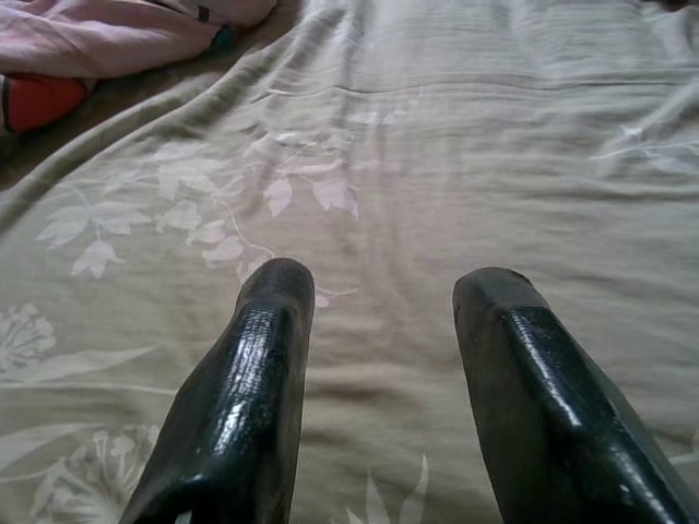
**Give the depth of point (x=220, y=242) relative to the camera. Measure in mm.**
about 287 millimetres

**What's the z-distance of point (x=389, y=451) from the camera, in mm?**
about 210 millimetres

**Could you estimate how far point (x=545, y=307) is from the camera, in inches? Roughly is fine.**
about 3 inches

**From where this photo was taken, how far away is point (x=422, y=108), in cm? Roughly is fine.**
about 37 centimetres

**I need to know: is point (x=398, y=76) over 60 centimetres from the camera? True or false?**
false

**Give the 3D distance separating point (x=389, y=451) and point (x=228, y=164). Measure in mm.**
about 236 millimetres

